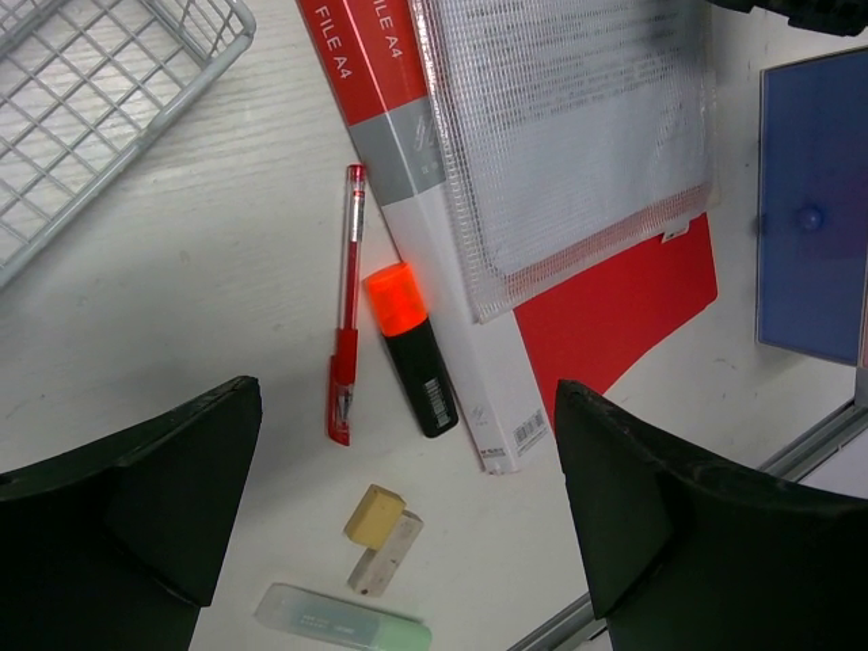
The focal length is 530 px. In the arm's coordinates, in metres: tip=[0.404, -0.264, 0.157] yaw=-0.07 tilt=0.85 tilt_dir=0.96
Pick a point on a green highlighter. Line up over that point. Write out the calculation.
Green highlighter: pixel (346, 617)
Where the gripper would land: (277, 319)
Gap right in the image ≈ 0.031 m
Gap up in the image ≈ -0.181 m
Image right, in the arm's axes = (cos(yaw), sin(yaw)) = (cos(-0.07), sin(-0.07)) = (0.998, -0.070)
Image up, in the arm's axes = (-sin(yaw), cos(yaw)) = (0.070, 0.998)
Move = gap right × image right + gap up × image up = 0.031 × (0.998, -0.070) + (-0.181) × (0.070, 0.998) = (0.018, -0.183) m
Goal = tip + move = (0.404, -0.264) + (0.018, -0.183) = (0.422, -0.447) m
Length of the move = √(0.018² + (-0.183)²) = 0.184 m
Lined up already (within 0.02 m)? 0.184 ≥ 0.02, so no
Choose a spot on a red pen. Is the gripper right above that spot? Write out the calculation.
Red pen: pixel (349, 292)
Where the gripper would land: (277, 319)
Gap right in the image ≈ 0.037 m
Gap up in the image ≈ 0.012 m
Image right, in the arm's axes = (cos(yaw), sin(yaw)) = (cos(-0.07), sin(-0.07)) = (0.998, -0.070)
Image up, in the arm's axes = (-sin(yaw), cos(yaw)) = (0.070, 0.998)
Move = gap right × image right + gap up × image up = 0.037 × (0.998, -0.070) + 0.012 × (0.070, 0.998) = (0.038, 0.009) m
Goal = tip + move = (0.404, -0.264) + (0.038, 0.009) = (0.442, -0.255) m
Length of the move = √(0.038² + 0.009²) = 0.039 m
Lined up (within 0.02 m)? 0.039 ≥ 0.02, so no
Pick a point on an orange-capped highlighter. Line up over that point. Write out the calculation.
Orange-capped highlighter: pixel (411, 353)
Where the gripper would land: (277, 319)
Gap right in the image ≈ 0.069 m
Gap up in the image ≈ -0.022 m
Image right, in the arm's axes = (cos(yaw), sin(yaw)) = (cos(-0.07), sin(-0.07)) = (0.998, -0.070)
Image up, in the arm's axes = (-sin(yaw), cos(yaw)) = (0.070, 0.998)
Move = gap right × image right + gap up × image up = 0.069 × (0.998, -0.070) + (-0.022) × (0.070, 0.998) = (0.067, -0.027) m
Goal = tip + move = (0.404, -0.264) + (0.067, -0.027) = (0.471, -0.291) m
Length of the move = √(0.067² + (-0.027)²) = 0.072 m
Lined up already (within 0.02 m)? 0.072 ≥ 0.02, so no
